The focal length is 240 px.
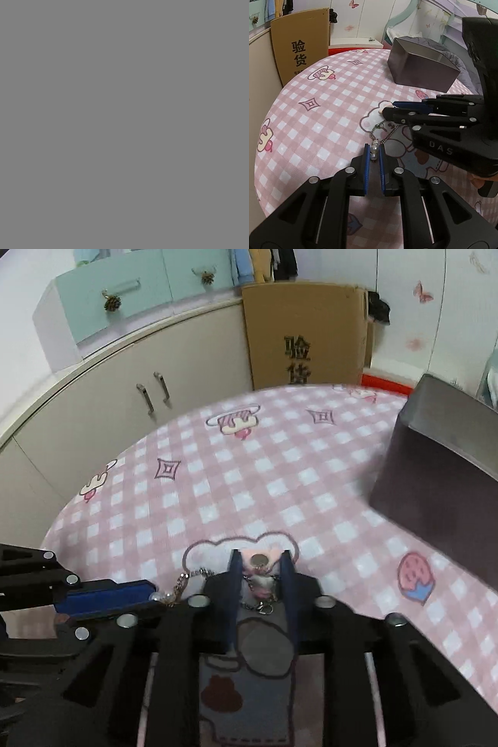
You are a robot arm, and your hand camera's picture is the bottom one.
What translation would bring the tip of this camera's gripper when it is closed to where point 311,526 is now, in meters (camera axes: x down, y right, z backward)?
(-0.020, 0.030, -0.008)

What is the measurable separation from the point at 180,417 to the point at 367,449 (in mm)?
183

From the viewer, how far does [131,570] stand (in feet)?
0.438

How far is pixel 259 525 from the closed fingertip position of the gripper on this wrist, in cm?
2.4

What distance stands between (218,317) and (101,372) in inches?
18.57

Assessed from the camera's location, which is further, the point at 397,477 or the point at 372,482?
the point at 372,482

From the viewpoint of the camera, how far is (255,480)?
0.541 feet

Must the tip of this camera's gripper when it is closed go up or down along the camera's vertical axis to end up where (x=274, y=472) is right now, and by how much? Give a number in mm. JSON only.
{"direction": "up", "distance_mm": 54}

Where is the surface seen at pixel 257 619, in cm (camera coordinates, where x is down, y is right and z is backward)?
(6.1, 0.3, -10.9)

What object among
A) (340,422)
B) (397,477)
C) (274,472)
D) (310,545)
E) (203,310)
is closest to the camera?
(397,477)

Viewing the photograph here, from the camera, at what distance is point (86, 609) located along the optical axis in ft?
0.290

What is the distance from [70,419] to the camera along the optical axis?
41.1cm

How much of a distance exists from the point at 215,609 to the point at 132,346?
65.0 centimetres

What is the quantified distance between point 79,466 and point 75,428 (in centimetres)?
9.6

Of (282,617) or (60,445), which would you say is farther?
(60,445)

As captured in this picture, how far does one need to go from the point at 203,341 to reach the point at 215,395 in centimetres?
22.1

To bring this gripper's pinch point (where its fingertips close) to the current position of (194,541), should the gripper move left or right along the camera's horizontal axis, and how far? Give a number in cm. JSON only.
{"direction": "left", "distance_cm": 4.1}

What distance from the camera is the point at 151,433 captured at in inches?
8.82

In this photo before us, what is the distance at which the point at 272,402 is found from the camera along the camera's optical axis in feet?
0.737

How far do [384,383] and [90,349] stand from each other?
1.231 metres

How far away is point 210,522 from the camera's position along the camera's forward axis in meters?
0.149

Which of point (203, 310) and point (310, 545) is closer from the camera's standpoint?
point (310, 545)

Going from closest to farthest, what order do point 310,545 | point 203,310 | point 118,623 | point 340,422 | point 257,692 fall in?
point 118,623, point 257,692, point 310,545, point 340,422, point 203,310

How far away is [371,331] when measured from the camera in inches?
31.36

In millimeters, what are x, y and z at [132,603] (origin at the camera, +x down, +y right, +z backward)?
(57, -63, -108)

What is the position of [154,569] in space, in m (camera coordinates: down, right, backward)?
(0.044, -0.058, -0.133)

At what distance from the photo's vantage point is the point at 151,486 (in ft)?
0.578
